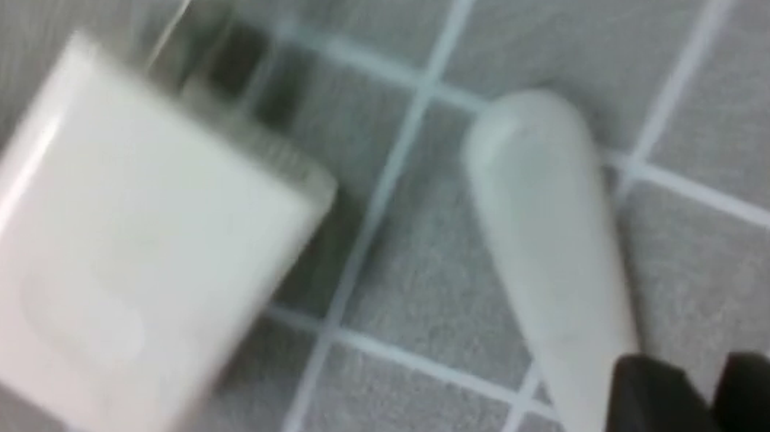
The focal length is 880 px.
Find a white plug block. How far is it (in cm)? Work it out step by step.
Pixel: (133, 232)
Opposite edges: (33, 401), (214, 100)
Size in the image = sqrt((214 - 33)^2 + (401 - 100)^2) = 351 px
Actual size ≈ 5.7 cm
Depth = focal length * actual size / size in the image = 880 * 5.7 / 351 = 14.3 cm
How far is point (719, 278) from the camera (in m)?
0.163
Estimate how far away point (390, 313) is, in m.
0.168
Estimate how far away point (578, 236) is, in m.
0.155
